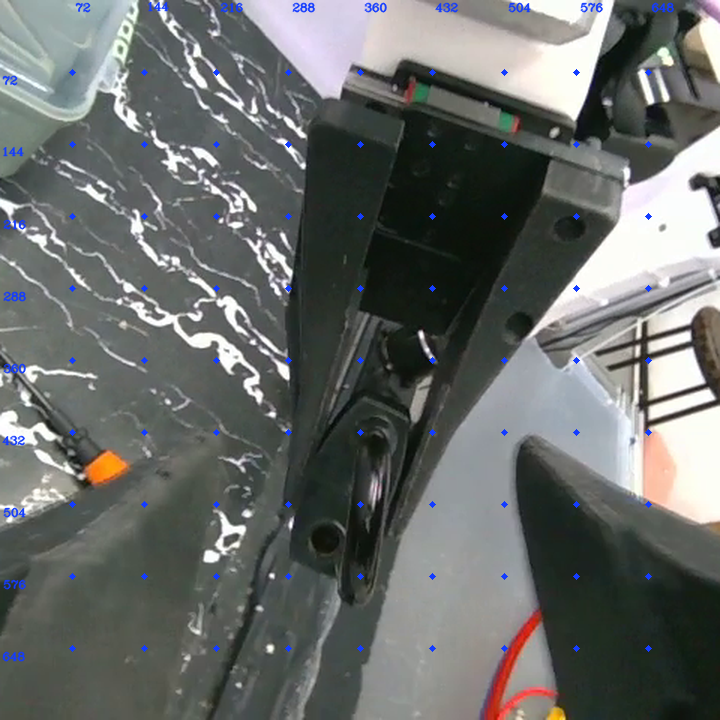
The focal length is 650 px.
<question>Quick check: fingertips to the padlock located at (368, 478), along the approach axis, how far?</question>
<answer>around 11 millimeters</answer>
